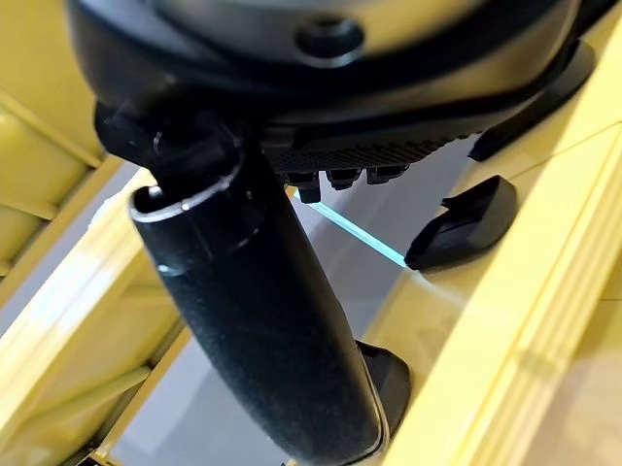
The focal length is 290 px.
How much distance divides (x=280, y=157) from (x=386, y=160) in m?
0.03

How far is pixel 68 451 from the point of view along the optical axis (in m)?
0.51

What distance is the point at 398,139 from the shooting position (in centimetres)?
6.3

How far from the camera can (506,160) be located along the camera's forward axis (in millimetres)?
531

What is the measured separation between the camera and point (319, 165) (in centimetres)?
7.2

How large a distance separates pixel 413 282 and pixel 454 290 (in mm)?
161

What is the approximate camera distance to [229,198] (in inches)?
1.99

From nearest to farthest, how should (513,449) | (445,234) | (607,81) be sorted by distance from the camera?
(513,449), (607,81), (445,234)

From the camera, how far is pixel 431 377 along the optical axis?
35.0 cm

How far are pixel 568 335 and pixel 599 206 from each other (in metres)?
0.13

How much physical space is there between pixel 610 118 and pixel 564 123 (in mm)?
97

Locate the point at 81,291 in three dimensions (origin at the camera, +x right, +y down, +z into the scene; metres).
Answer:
(-0.204, 0.045, 0.263)

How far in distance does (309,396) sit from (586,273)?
336 millimetres

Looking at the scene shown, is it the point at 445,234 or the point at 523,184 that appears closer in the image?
the point at 523,184

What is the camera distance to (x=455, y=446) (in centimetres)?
26.1

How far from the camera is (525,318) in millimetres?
278

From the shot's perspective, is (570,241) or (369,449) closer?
(369,449)

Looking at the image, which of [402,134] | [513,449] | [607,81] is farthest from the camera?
[607,81]

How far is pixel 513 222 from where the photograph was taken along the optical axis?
0.39 meters

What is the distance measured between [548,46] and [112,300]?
0.33 metres

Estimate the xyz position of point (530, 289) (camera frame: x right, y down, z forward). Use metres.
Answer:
(0.224, 0.049, 0.294)

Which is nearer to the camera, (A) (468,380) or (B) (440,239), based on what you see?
(A) (468,380)

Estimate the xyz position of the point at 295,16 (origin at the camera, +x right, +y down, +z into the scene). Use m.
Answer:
(-0.002, -0.034, 0.045)
